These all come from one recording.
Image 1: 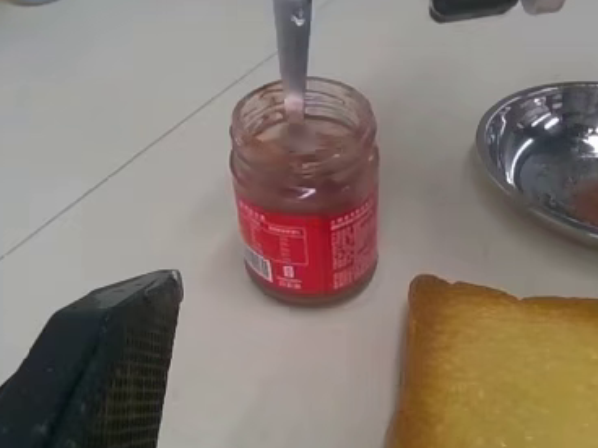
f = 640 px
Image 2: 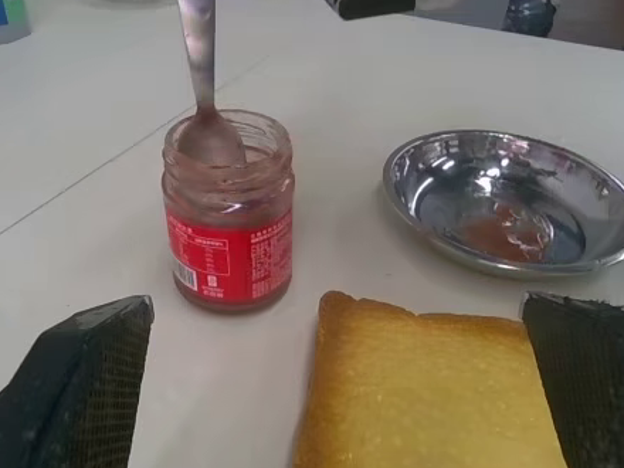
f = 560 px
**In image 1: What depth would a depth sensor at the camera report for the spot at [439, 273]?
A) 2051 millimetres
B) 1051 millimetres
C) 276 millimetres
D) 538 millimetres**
C) 276 millimetres

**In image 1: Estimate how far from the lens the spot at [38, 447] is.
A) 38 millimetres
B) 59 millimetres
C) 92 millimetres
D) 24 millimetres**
B) 59 millimetres

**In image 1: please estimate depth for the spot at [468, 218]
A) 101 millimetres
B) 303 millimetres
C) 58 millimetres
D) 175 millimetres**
B) 303 millimetres

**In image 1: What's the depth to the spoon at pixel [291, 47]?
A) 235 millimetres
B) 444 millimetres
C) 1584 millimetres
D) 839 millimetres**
A) 235 millimetres

